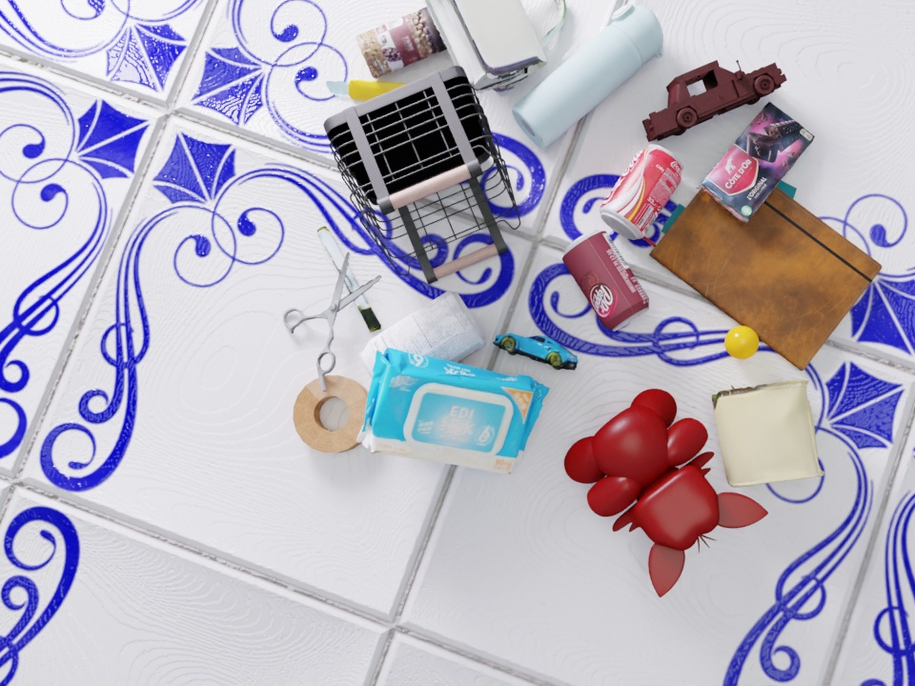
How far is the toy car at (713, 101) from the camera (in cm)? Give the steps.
Edges: (642, 122), (776, 65)
Real size: about 17.8 cm
Size in pixels = sqrt((776 - 642)^2 + (122 - 65)^2) = 146 px
Focal length: about 870 px
Distance from the camera = focal length * real size / size in pixels = 870 * 17.8 / 146 = 106.1 cm
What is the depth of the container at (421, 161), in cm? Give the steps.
Edges: (390, 90), (468, 268)
Real size: about 21.8 cm
Size in pixels = sqrt((468 - 390)^2 + (268 - 90)^2) = 194 px
Distance from the camera = focal length * real size / size in pixels = 870 * 21.8 / 194 = 97.8 cm
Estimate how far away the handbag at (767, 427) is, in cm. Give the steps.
Edges: (761, 384), (777, 482)
Real size: about 11.6 cm
Size in pixels = sqrt((777 - 761)^2 + (482 - 384)^2) = 99 px
Distance from the camera = focal length * real size / size in pixels = 870 * 11.6 / 99 = 101.9 cm
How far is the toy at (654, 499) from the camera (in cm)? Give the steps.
Edges: (572, 445), (678, 581)
Real size: about 19.6 cm
Size in pixels = sqrt((678 - 572)^2 + (581 - 445)^2) = 172 px
Distance from the camera = focal length * real size / size in pixels = 870 * 19.6 / 172 = 99.1 cm
